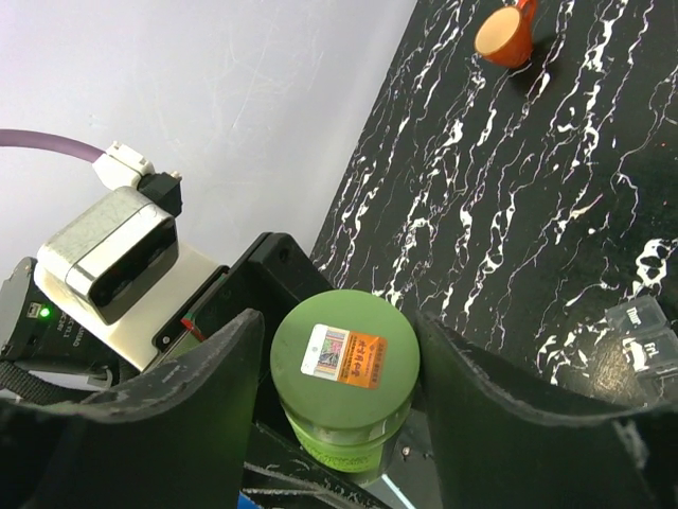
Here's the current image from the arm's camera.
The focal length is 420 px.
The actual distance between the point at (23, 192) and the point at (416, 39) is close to 0.67 meters.
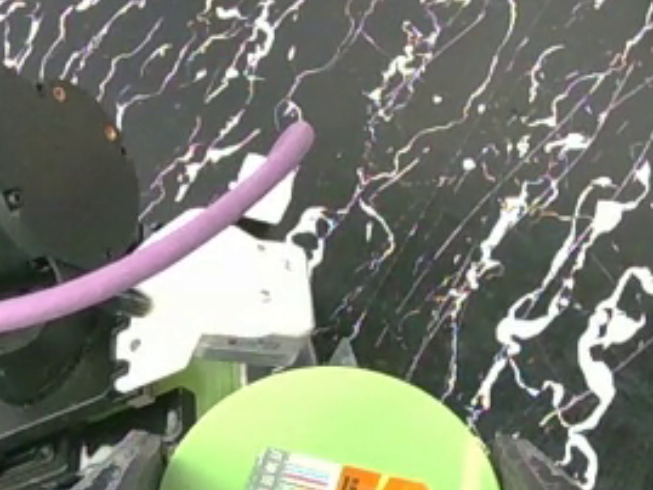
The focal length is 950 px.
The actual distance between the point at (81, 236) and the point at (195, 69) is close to 0.35 meters.
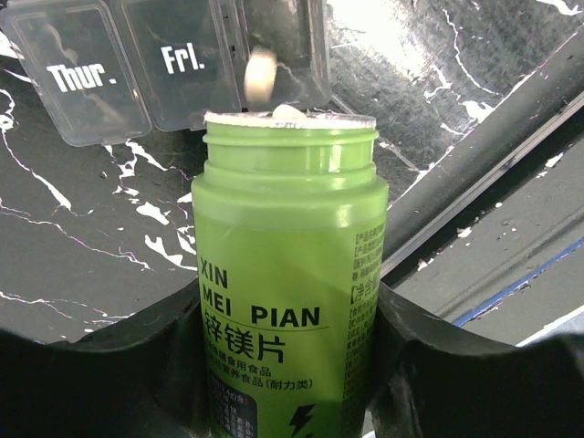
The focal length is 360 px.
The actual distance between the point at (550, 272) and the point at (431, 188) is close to 0.09 meters.
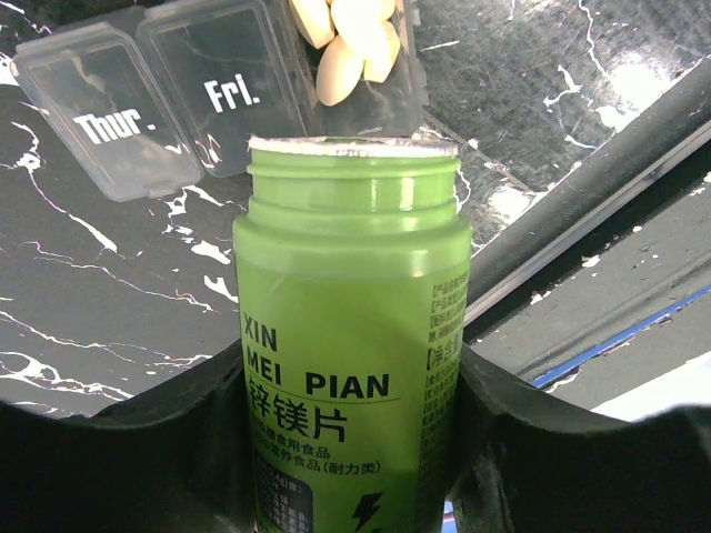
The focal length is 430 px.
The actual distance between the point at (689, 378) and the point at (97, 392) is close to 0.33 meters.
